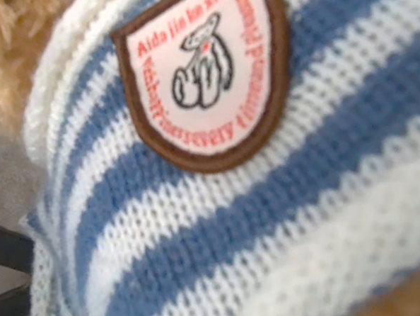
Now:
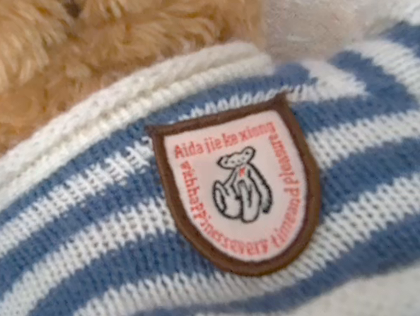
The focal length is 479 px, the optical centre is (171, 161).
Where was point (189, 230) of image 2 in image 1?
moved
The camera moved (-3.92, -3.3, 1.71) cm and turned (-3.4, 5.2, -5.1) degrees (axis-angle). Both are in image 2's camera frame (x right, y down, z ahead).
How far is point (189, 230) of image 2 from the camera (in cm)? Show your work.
Same point in image 1: it moved, so can't triangulate
Estimated depth ≈ 9.6 cm
